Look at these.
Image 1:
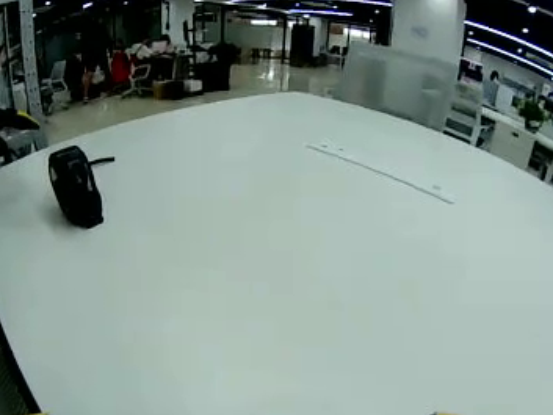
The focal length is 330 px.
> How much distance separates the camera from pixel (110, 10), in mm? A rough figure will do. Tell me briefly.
That's 4922 millimetres.
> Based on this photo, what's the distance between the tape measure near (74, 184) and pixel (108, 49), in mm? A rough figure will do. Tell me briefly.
Around 5947 millimetres.
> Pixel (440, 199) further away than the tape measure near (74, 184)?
yes
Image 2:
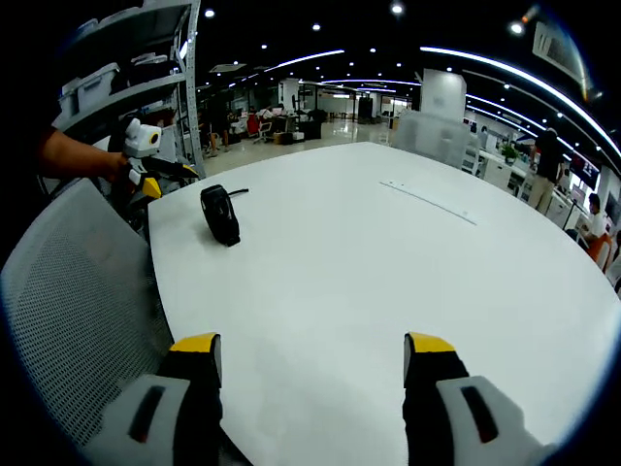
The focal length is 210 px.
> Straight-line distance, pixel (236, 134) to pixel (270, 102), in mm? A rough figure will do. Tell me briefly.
1712 millimetres or so.
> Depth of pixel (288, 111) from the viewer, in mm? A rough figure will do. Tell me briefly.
Approximately 4678 millimetres.
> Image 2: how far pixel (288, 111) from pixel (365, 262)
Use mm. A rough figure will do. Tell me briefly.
That's roughly 5645 millimetres.
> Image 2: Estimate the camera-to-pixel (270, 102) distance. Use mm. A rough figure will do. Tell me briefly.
Estimated at 5218 millimetres.
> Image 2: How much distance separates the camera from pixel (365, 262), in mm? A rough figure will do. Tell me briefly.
Its depth is about 291 millimetres.
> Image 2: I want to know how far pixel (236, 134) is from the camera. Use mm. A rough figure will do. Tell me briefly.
Close to 4662 millimetres.
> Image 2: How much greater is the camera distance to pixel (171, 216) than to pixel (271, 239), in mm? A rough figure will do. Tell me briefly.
75 millimetres.
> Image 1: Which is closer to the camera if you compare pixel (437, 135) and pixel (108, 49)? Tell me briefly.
Pixel (437, 135) is closest.
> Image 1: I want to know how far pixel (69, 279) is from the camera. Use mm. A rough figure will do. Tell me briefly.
The camera is 267 millimetres from pixel (69, 279).
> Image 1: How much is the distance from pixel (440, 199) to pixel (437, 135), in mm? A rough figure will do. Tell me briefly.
Roughly 562 millimetres.
